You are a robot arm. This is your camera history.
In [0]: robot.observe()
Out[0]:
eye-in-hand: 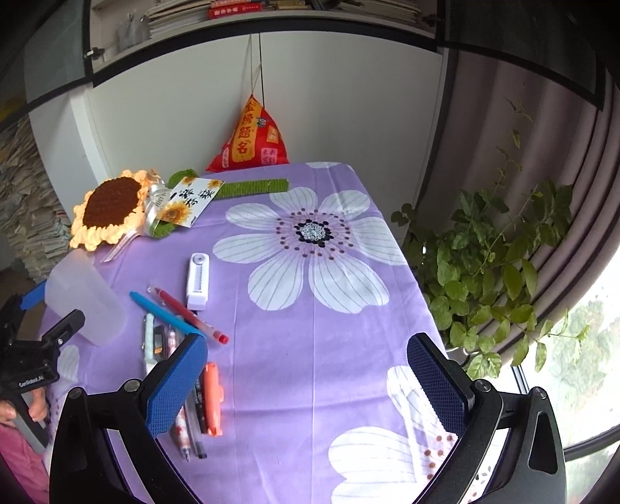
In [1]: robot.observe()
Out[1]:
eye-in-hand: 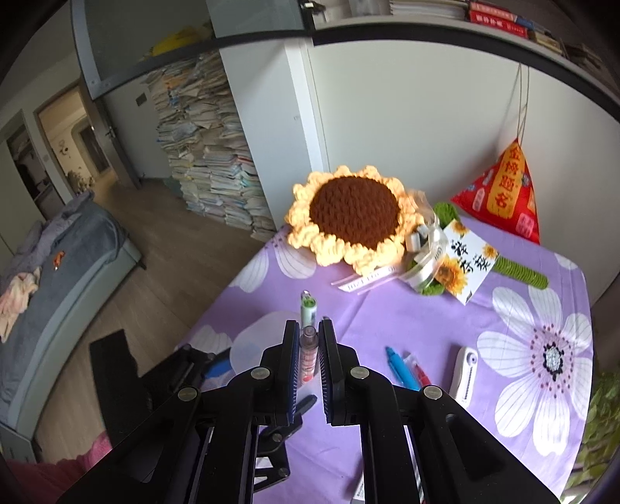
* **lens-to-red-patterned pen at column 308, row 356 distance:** 12cm
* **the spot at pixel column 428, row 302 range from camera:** 27cm
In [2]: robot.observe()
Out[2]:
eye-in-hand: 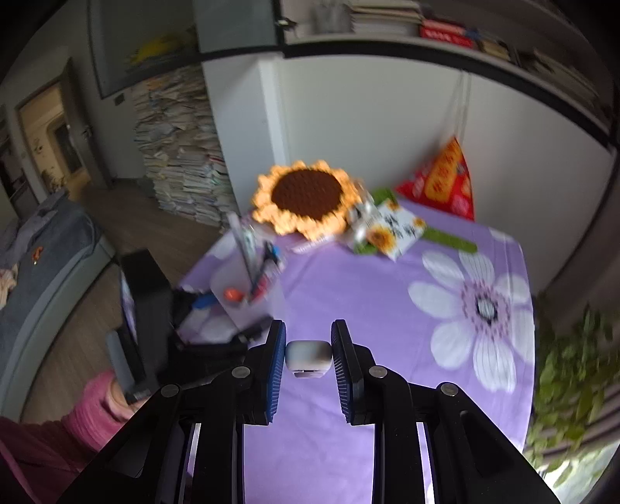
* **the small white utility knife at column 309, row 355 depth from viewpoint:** 11cm
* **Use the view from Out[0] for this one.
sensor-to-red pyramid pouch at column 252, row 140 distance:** 46cm
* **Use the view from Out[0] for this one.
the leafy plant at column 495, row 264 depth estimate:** 40cm
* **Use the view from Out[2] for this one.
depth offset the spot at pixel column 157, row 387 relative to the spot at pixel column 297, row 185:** -25cm
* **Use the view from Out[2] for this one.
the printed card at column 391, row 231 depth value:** 38cm
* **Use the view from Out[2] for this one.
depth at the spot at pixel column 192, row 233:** 130cm
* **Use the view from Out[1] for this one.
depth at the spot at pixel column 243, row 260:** 114cm
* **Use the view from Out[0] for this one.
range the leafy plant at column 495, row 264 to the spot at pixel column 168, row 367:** 57cm
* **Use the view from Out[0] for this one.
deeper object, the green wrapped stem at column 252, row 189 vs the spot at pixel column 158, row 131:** the spot at pixel column 158, row 131
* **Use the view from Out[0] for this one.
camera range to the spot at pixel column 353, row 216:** 35cm
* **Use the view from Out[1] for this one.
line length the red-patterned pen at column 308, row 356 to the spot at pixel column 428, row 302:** 21cm
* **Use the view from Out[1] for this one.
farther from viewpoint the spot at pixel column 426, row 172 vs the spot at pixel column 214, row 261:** the spot at pixel column 214, row 261
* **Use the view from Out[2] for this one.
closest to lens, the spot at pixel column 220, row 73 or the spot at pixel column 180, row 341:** the spot at pixel column 180, row 341
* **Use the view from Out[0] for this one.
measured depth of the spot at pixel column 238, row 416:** 17cm
